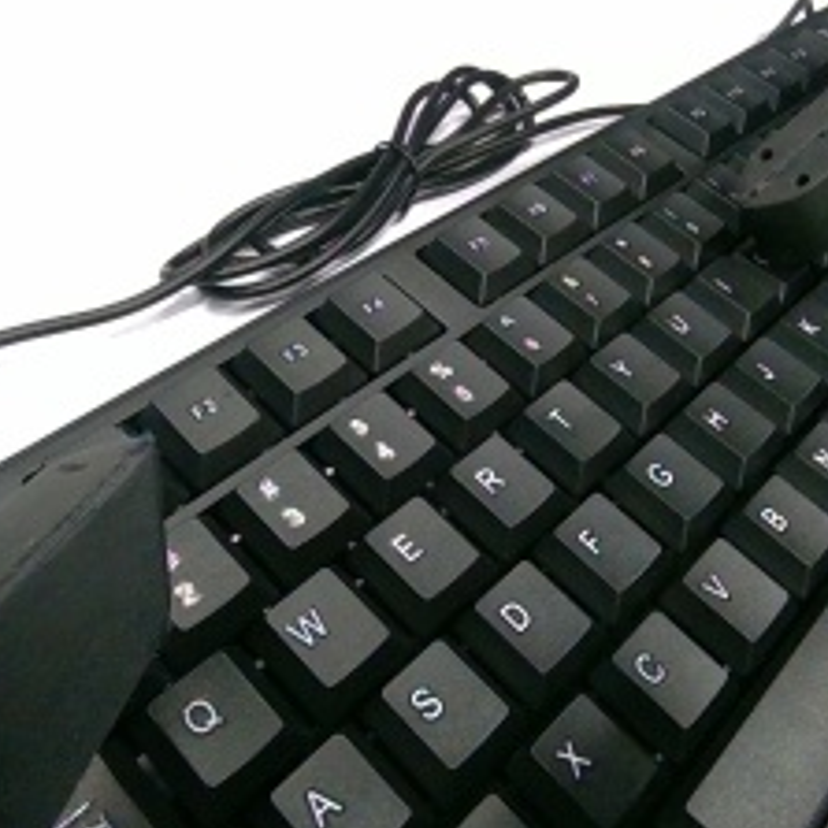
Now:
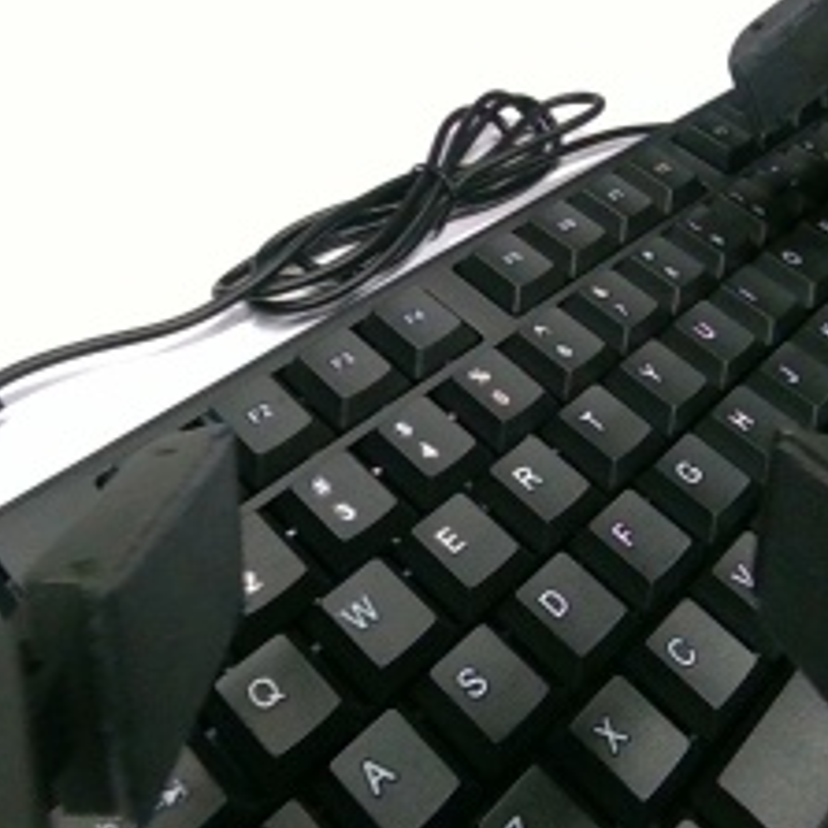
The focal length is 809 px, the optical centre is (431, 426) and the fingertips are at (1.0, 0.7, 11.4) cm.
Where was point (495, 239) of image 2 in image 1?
[461, 223]
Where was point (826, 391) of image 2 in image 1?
[802, 389]
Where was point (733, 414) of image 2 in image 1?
[707, 412]
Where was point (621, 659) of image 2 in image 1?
[586, 676]
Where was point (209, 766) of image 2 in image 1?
[137, 799]
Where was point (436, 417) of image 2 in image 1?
[394, 414]
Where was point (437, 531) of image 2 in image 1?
[392, 538]
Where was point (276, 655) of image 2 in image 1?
[215, 674]
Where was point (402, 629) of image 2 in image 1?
[353, 645]
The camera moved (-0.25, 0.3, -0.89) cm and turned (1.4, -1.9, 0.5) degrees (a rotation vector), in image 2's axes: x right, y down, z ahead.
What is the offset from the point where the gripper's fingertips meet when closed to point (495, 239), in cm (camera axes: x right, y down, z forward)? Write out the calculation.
In image 1: (461, 223)
Lens distortion: small
Without the rotation = (461, 223) rotated by (-1.4, 1.9, -0.5) degrees = (486, 243)
Shift in x = 486 - 495 = -9 px, too small to triangulate
Depth ≈ 17.8 cm
Right of the camera = (x - centre x) · depth / focal length = (495 - 431) · 17.8 / 809 = 1.4 cm
Down from the camera = (y - centre y) · depth / focal length = (239 - 426) · 17.8 / 809 = -4.1 cm
From the fingertips = (right, down, depth) - fingertips = (1.4, -4.1, 17.8) - (1.0, 0.7, 11.4) = (0.4, -4.8, 6.4) cm
Is that point where the fingertips would close? no
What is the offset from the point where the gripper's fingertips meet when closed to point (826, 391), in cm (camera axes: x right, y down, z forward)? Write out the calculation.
In image 1: (802, 389)
Lens distortion: small
Without the rotation = (802, 389) rotated by (-1.4, 1.9, -0.5) degrees = (834, 405)
Shift in y = 405 - 391 = 14 px
Pixels from centre = 405 - 426 = -21 px
Depth = (focal length · move down - pixels from centre · move ahead) / shift = (809 · 0.3 - (-21) · (-0.89)) / 14 = (242.7 - 18.69) / 14 = 224.01 / 14 = 16.0 cm
Right of the camera = (x - centre x) · depth / focal length = (826 - 431) · 16.0 / 809 = 7.8 cm
Down from the camera = (y - centre y) · depth / focal length = (391 - 426) · 16.0 / 809 = -0.7 cm
From the fingertips = (right, down, depth) - fingertips = (7.8, -0.7, 16.0) - (1.0, 0.7, 11.4) = (6.8, -1.4, 4.6) cm
Is that point where the fingertips would close? no
